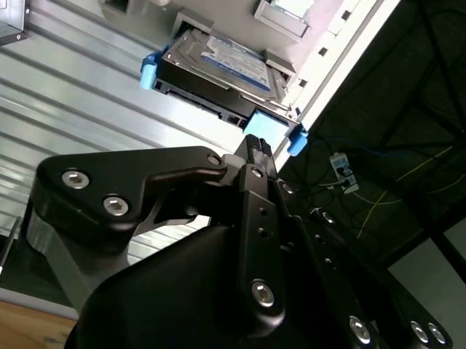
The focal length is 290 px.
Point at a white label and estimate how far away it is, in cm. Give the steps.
Position in the image: (231, 57)
Edge pixels: (207, 45), (268, 75)
Span in the image = sqrt((268 - 207)^2 + (75 - 45)^2) = 68 px
Real span ≈ 5.9 cm
Depth = focal length * real span / span in the image = 290 * 5.9 / 68 = 25.2 cm
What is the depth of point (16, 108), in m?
0.366
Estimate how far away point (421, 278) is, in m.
1.550
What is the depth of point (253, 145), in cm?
15.5
